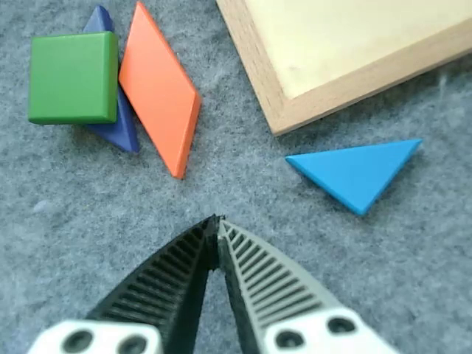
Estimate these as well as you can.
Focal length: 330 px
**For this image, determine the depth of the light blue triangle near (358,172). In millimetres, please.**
Around 112 mm.

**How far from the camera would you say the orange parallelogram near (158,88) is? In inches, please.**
Close to 5.1 in.

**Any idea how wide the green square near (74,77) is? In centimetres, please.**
Best guess: 3.5 cm.

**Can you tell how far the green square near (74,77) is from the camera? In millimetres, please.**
127 mm or so.

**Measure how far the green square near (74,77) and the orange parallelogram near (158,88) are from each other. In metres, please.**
Roughly 0.032 m.

